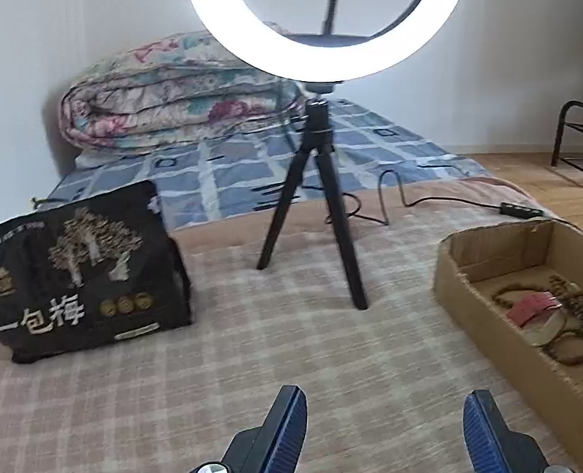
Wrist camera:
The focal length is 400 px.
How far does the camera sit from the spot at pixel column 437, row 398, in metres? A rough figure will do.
0.27 metres.
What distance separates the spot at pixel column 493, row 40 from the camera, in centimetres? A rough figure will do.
Roughly 161 centimetres from the viewpoint.
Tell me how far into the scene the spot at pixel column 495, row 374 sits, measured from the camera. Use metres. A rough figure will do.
Maybe 0.28 metres.
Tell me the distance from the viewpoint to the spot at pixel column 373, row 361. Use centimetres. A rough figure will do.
Somewhere near 31 centimetres.
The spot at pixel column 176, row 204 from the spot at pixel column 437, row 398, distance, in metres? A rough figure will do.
Roughly 0.56 metres in a straight line.
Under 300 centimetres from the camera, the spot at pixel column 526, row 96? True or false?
true
